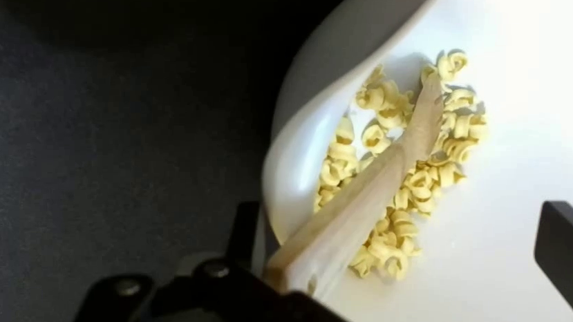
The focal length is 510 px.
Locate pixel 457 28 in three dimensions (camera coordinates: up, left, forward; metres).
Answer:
(0.095, -0.123, 0.362)

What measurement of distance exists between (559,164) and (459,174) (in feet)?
0.232

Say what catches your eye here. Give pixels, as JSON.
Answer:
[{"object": "wooden utensil", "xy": [372, 190]}]

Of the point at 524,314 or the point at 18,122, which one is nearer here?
the point at 18,122

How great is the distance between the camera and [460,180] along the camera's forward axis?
0.389 meters

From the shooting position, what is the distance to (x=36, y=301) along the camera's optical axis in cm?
29.6

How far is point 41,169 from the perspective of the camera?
0.273 m

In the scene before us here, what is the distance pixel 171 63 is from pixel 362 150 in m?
0.139

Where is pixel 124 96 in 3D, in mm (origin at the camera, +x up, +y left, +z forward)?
(35, 88, 282)

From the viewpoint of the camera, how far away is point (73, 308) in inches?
12.17

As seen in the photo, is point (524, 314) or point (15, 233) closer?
point (15, 233)

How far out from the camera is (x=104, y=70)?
0.273m

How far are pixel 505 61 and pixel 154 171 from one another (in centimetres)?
25.9

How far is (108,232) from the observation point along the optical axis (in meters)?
0.304

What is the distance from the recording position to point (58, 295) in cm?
30.1

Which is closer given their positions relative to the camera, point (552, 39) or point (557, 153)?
point (552, 39)

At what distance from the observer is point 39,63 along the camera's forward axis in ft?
0.841

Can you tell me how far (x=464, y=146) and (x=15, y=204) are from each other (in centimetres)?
29.6
